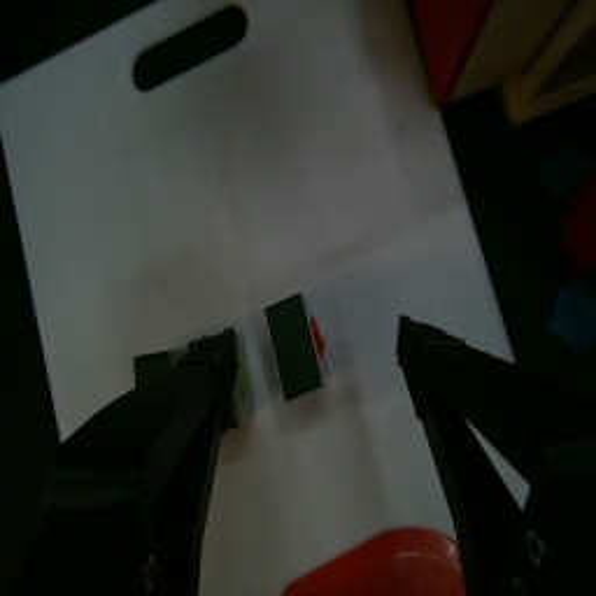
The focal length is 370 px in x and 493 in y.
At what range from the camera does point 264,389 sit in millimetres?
212

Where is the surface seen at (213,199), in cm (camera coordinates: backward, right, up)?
(-22.0, -5.3, 4.5)

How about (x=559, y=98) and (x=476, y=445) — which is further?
(x=559, y=98)

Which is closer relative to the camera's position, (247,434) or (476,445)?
(476,445)

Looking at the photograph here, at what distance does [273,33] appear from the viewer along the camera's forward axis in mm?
223

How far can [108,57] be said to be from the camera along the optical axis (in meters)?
0.23

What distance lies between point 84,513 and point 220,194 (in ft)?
0.56

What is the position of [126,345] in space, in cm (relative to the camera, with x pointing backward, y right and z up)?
(-22.0, -10.5, -2.1)

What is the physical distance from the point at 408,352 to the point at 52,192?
0.23 metres

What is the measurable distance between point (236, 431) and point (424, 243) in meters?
0.14

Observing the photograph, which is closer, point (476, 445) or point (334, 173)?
point (476, 445)

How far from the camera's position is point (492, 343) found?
0.662 feet

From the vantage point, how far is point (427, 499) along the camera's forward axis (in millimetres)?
201

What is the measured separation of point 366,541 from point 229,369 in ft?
0.40

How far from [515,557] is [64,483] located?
97 millimetres

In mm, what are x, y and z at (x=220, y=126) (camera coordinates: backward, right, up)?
(-223, -49, 79)

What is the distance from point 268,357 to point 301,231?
0.06 meters

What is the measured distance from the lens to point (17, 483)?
0.726 ft

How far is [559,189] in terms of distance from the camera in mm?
203

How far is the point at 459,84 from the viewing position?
19.7cm

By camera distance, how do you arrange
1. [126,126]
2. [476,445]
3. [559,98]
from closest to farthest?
1. [476,445]
2. [559,98]
3. [126,126]

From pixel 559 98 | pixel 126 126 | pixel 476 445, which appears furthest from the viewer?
pixel 126 126

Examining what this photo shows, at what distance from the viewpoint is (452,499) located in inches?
4.28
